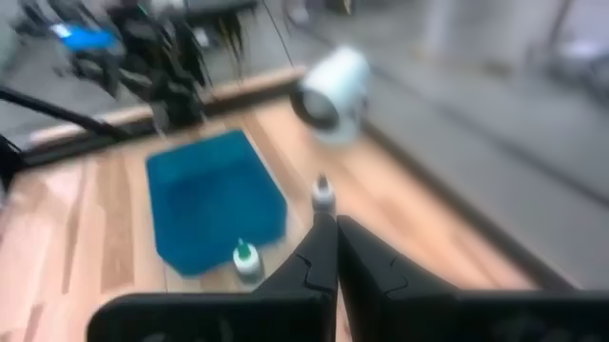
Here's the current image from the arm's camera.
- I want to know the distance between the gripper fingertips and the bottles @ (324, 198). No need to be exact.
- 0.31 m.
